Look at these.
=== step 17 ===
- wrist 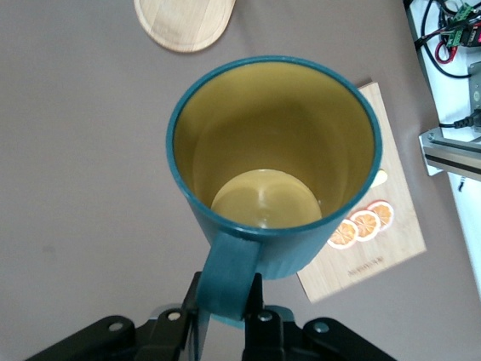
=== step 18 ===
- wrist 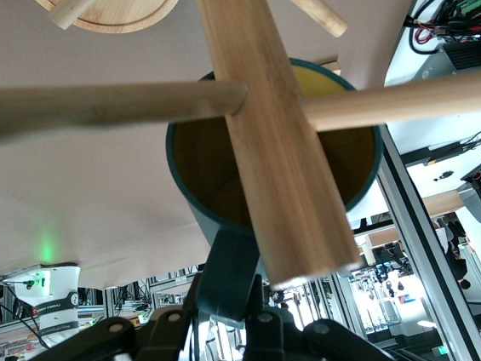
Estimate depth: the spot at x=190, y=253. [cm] 145.6
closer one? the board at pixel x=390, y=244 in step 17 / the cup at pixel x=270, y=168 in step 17 cup
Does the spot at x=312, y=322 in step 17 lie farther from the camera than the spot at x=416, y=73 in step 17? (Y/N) N
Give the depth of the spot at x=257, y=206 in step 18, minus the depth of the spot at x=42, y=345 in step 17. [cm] -50.1
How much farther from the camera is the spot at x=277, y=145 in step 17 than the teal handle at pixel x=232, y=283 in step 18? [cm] 7.7
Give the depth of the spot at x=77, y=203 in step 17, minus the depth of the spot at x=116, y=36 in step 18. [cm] 18.5
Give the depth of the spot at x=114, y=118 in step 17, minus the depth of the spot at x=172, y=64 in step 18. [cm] 10.1
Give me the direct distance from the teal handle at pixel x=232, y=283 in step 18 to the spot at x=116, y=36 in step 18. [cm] 32.0
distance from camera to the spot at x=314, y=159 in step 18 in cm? 8.9
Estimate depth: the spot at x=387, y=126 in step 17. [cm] 54.3
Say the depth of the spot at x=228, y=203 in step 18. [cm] 20.1
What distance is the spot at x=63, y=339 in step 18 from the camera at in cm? 104.7
